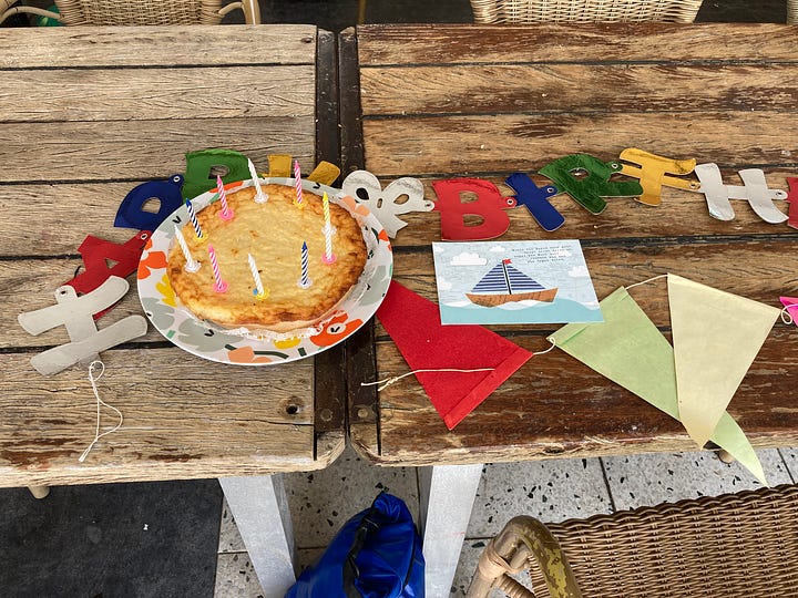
### What is the true length of the greeting card, not its size in pixels?
The estimate for the length of the greeting card is 16.4 centimeters.

### Which object, the blue bag or the birthday cake, has more distance to the camera?
Of the pair the blue bag and the birthday cake, the one farther out is the blue bag.

### Judging by the image, how wide do you think the floral patterned plate at pixel (x=253, y=346) is?
The physical width of the floral patterned plate at pixel (x=253, y=346) comes out to 24.0 centimeters.

### Quick check: width of the birthday cake?
The breadth of the birthday cake is about 19.4 centimeters.

### Tell me the distance from the viewpoint to the greeting card.
From where the picture was taken, the greeting card is about 91.7 centimeters away.

### How far does the camera sit from the floral patterned plate at pixel (x=253, y=346)?
From the viewpoint of this photo, the floral patterned plate at pixel (x=253, y=346) is 83.3 centimeters away.

